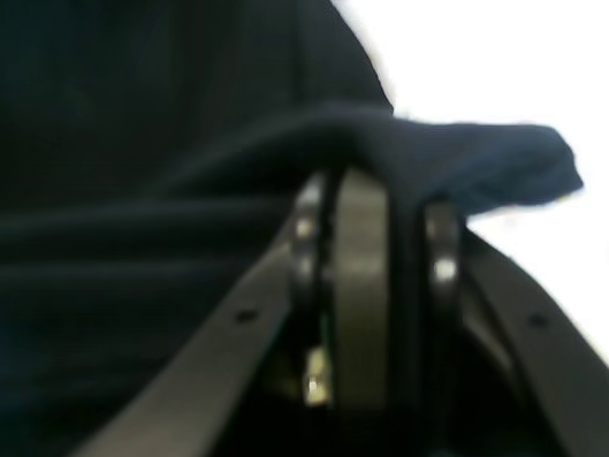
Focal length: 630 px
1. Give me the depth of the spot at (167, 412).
6.9 centimeters.
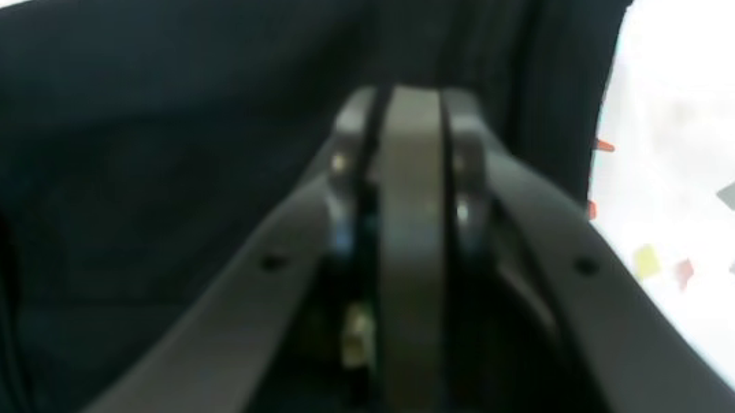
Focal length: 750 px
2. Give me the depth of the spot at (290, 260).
8.7 centimeters.
